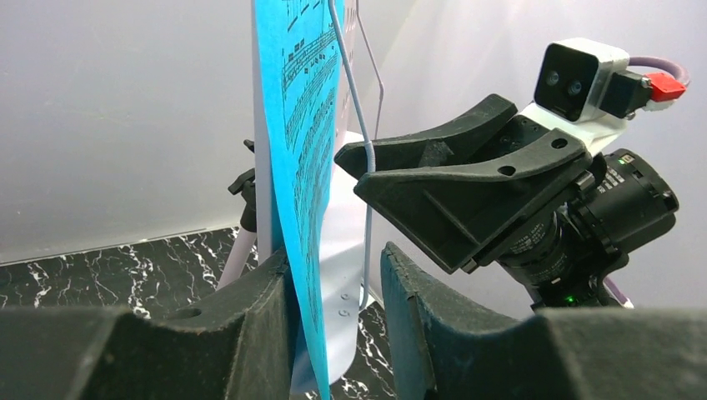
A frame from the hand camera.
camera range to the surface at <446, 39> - 83.0 cm
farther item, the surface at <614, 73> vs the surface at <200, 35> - The surface at <200, 35>
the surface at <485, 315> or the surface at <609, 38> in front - The surface at <485, 315>
